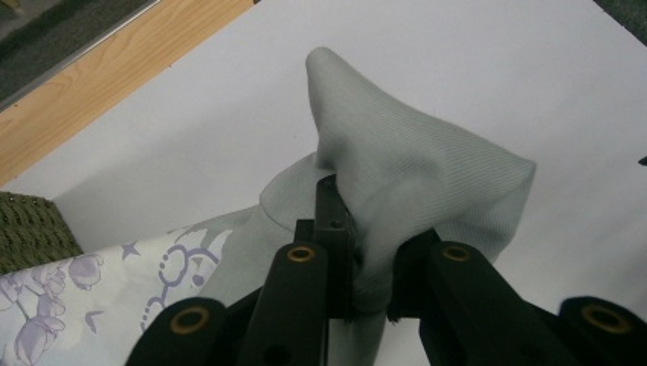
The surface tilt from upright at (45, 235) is 1°.
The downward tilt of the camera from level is 79°.
